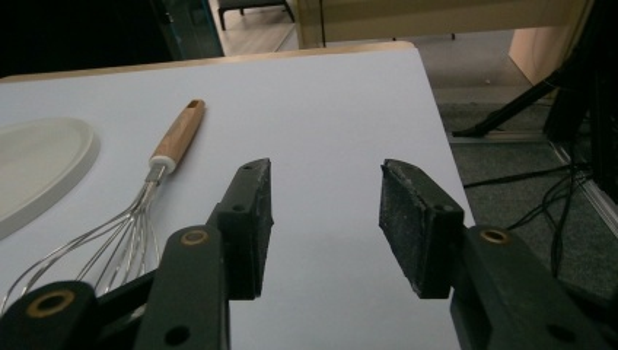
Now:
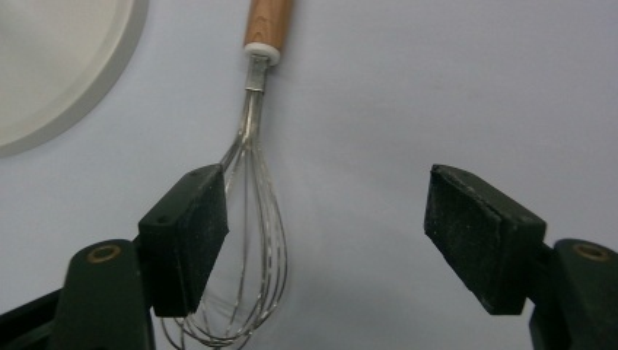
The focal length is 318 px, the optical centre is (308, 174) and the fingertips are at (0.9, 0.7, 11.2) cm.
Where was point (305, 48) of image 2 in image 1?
[197, 164]
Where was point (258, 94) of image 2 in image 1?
[155, 183]
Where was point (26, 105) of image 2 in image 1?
out of view
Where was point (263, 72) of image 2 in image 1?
[160, 172]
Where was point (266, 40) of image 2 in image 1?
[164, 154]
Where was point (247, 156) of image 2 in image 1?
[134, 220]
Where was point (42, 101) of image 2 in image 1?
out of view
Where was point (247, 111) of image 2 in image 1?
[143, 194]
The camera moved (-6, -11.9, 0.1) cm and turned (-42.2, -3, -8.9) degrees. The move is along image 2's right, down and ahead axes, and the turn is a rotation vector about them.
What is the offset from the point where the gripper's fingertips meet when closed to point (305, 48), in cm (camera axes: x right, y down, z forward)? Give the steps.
Same point in image 1: (197, 164)
Lens distortion: small
Corrected for the turn = (197, 164) rotated by (42.2, 3, 8.9) degrees = (202, -156)
Shift in y = -156 - 48 = -204 px
Pixels from centre = -156 - 174 = -330 px
Depth = (focal length × move down - pixels from centre × move ahead) / shift = (318 × (-11.9) - (-330) × 0.1) / (-204) = (-3784.2 - (-33)) / (-204) = -3751.2 / (-204) = 18.4 cm
Right of the camera = (x - centre x) × depth / focal length = (305 - 308) × 18.4 / 318 = -0.2 cm
Down from the camera = (y - centre y) × depth / focal length = (48 - 174) × 18.4 / 318 = -7.3 cm
Offset = (right, down, depth) - fingertips = (-0.2, -7.3, 18.4) - (0.9, 0.7, 11.2) = (-1.1, -8.0, 7.2) cm
Between the fingers? no
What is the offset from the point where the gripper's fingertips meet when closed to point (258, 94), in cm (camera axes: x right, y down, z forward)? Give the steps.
Same point in image 1: (155, 183)
Lens distortion: small
Corrected for the turn = (155, 183) rotated by (42.2, 3, 8.9) degrees = (150, -129)
Shift in y = -129 - 94 = -223 px
Pixels from centre = -129 - 174 = -303 px
Depth = (focal length × move down - pixels from centre × move ahead) / shift = (318 × (-11.9) - (-303) × 0.1) / (-223) = (-3784.2 - (-30.3)) / (-223) = -3753.9 / (-223) = 16.8 cm
Right of the camera = (x - centre x) × depth / focal length = (258 - 308) × 16.8 / 318 = -2.6 cm
Down from the camera = (y - centre y) × depth / focal length = (94 - 174) × 16.8 / 318 = -4.2 cm
Offset = (right, down, depth) - fingertips = (-2.6, -4.2, 16.8) - (0.9, 0.7, 11.2) = (-3.5, -4.9, 5.6) cm
Between the fingers? no
